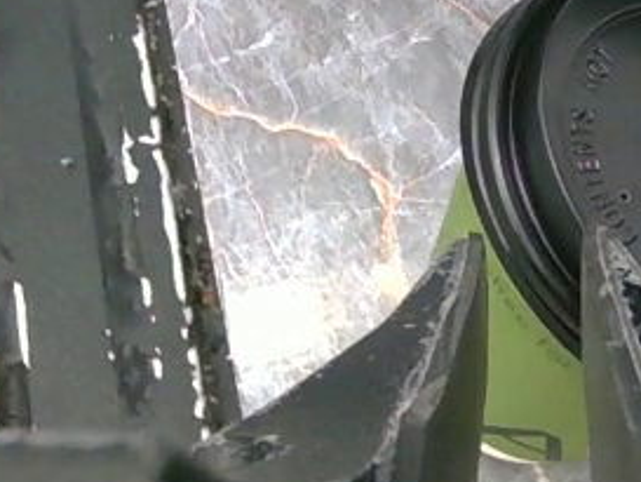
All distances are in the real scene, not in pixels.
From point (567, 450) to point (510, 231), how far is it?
7.8cm

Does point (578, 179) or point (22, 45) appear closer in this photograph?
point (578, 179)

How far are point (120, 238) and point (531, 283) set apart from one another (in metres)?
0.149

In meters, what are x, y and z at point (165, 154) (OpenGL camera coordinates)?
(-0.041, 0.025, -0.294)

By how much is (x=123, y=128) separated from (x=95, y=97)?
0.040 feet

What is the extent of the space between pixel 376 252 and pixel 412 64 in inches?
2.39

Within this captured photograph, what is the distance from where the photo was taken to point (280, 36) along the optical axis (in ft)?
1.009

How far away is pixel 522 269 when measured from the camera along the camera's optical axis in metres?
0.163

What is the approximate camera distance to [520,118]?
165mm

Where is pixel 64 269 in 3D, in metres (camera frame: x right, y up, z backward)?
(-0.063, -0.006, -0.282)

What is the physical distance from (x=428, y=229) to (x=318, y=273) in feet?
0.108

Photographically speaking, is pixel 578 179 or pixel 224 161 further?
pixel 224 161

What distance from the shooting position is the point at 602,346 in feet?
0.344

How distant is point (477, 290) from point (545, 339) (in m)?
0.052

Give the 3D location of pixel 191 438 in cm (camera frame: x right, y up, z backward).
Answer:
(-3.0, -4.8, -26.9)

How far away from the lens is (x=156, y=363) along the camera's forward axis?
27.5cm

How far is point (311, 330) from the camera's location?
0.912 feet

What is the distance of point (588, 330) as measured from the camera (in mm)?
122

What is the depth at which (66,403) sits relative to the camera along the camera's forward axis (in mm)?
271

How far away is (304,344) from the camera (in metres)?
0.277

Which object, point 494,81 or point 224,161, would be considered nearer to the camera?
point 494,81
